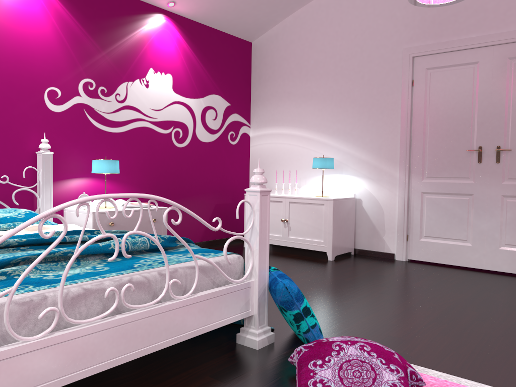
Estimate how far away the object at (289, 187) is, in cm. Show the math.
Edges: (272, 194), (298, 194)
Physical size ≈ 29.8 cm
Size in pixels = 298 - 272 = 26 px
Focal length ≈ 450 px
Depth = focal length × physical size / size in pixels = 450 × 29.8 / 26 = 515.8 cm
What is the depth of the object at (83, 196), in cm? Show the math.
Edges: (84, 192), (80, 207)
Physical size ≈ 13.1 cm
Size in pixels = √((84 - 80)² + (207 - 192)²) = 16 px
Depth = focal length × physical size / size in pixels = 450 × 13.1 / 16 = 368.4 cm
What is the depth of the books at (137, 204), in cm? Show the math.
Edges: (126, 204), (154, 205)
Physical size ≈ 25.0 cm
Size in pixels = √((154 - 126)² + (205 - 204)²) = 28 px
Depth = focal length × physical size / size in pixels = 450 × 25.0 / 28 = 401.8 cm
